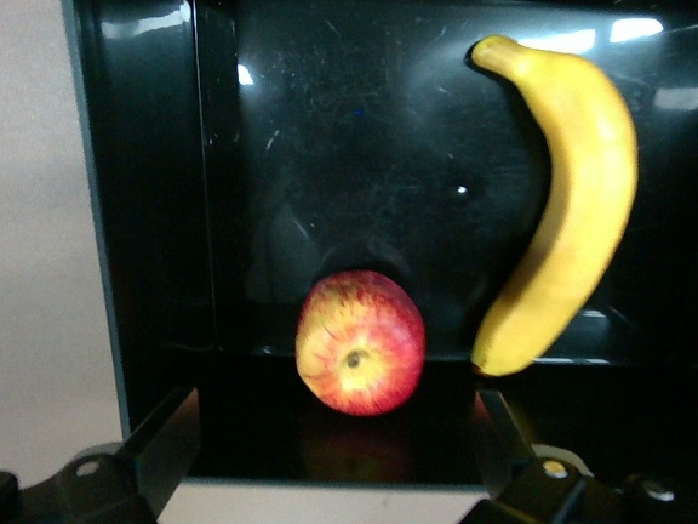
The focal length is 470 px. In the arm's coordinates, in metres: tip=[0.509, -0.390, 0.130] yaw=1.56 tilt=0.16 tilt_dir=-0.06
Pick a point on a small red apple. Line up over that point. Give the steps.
Small red apple: pixel (360, 326)
Where the gripper would land: (346, 330)
Gap right in the image ≈ 0.007 m
Gap up in the image ≈ 0.001 m
Image right, in the arm's axes = (cos(yaw), sin(yaw)) = (cos(1.56), sin(1.56)) = (0.011, 1.000)
Image up, in the arm's axes = (-sin(yaw), cos(yaw)) = (-1.000, 0.011)
Move = gap right × image right + gap up × image up = 0.007 × (0.011, 1.000) + 0.001 × (-1.000, 0.011) = (-0.001, 0.007) m
Target = tip + move = (0.509, -0.390) + (-0.001, 0.007) = (0.508, -0.383) m
Distance to move = √((-0.001)² + 0.007²) = 0.007 m
Already lined up (within 0.02 m)? 0.007 < 0.02, so yes
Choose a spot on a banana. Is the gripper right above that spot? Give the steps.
Banana: pixel (576, 104)
Where the gripper would land: (346, 330)
Gap right in the image ≈ 0.113 m
Gap up in the image ≈ 0.105 m
Image right, in the arm's axes = (cos(yaw), sin(yaw)) = (cos(1.56), sin(1.56)) = (0.011, 1.000)
Image up, in the arm's axes = (-sin(yaw), cos(yaw)) = (-1.000, 0.011)
Move = gap right × image right + gap up × image up = 0.113 × (0.011, 1.000) + 0.105 × (-1.000, 0.011) = (-0.104, 0.114) m
Target = tip + move = (0.509, -0.390) + (-0.104, 0.114) = (0.405, -0.276) m
Distance to move = √((-0.104)² + 0.114²) = 0.154 m
Lined up (within 0.02 m)? 0.154 ≥ 0.02, so no
